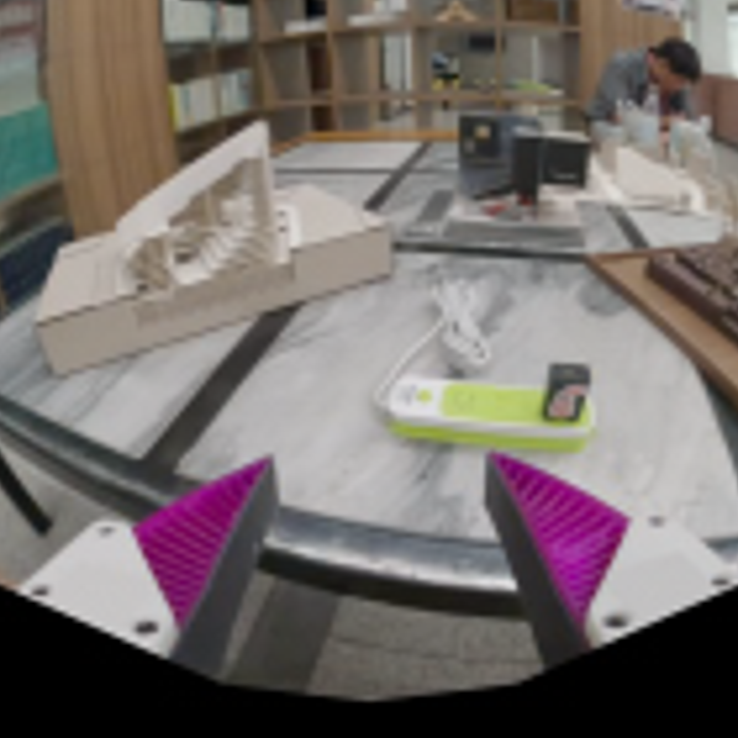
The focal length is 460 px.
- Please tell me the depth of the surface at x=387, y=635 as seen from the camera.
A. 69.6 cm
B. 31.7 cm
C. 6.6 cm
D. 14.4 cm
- A.
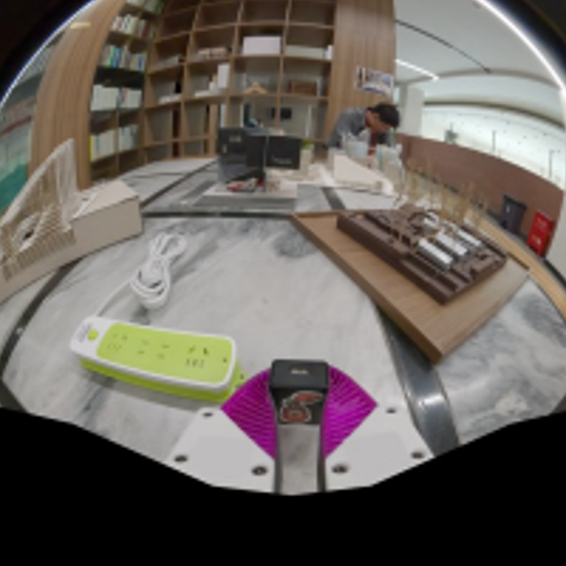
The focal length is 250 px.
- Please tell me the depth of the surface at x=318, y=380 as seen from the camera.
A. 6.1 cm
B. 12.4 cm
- B.
